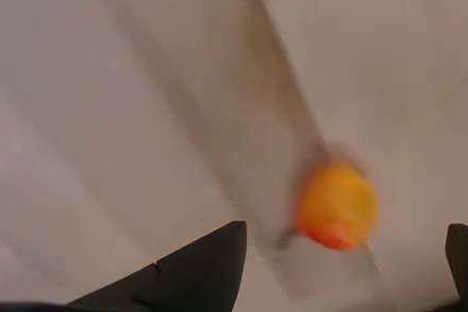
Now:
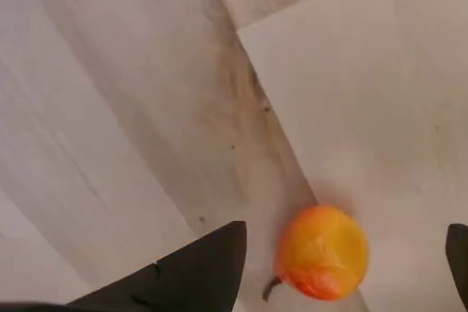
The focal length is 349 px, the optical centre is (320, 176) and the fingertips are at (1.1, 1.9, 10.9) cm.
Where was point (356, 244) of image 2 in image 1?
[367, 200]
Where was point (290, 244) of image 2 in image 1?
[305, 202]
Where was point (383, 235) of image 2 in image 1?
[392, 191]
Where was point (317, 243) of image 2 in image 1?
[330, 203]
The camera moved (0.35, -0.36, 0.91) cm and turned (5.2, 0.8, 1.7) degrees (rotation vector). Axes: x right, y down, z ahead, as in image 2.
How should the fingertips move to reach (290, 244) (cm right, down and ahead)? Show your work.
Match in image 1: (305, 202)
Lens distortion: small
With the camera's turn undone = (305, 202) rotated by (-5.2, -0.8, -1.7) degrees = (301, 235)
Shift in x = 301 - 290 = 11 px
Pixels from centre = 301 - 320 = -19 px
Depth = (focal length × move right - pixels from centre × move ahead) / shift = (349 × 0.35 - (-19) × 0.91) / 11 = (122.15 - (-17.29)) / 11 = 139.44 / 11 = 12.7 cm
Right of the camera = (x - centre x) × depth / focal length = (290 - 320) × 12.7 / 349 = -1.1 cm
Down from the camera = (y - centre y) × depth / focal length = (244 - 176) × 12.7 / 349 = 2.5 cm
From the fingertips = (right, down, depth) - fingertips = (-1.1, 2.5, 12.7) - (1.1, 1.9, 10.9) = (-2.2, 0.6, 1.8) cm
Between the fingers? maybe
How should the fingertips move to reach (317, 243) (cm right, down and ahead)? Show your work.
Match in image 1: (330, 203)
Lens distortion: small
With the camera's turn undone = (330, 203) rotated by (-5.2, -0.8, -1.7) degrees = (326, 235)
Shift in x = 326 - 317 = 9 px, too small to triangulate
Depth ≈ 11.5 cm
Right of the camera = (x - centre x) × depth / focal length = (317 - 320) × 11.5 / 349 = -0.1 cm
Down from the camera = (y - centre y) × depth / focal length = (243 - 176) × 11.5 / 349 = 2.2 cm
From the fingertips = (right, down, depth) - fingertips = (-0.1, 2.2, 11.5) - (1.1, 1.9, 10.9) = (-1.2, 0.3, 0.6) cm
Between the fingers? yes
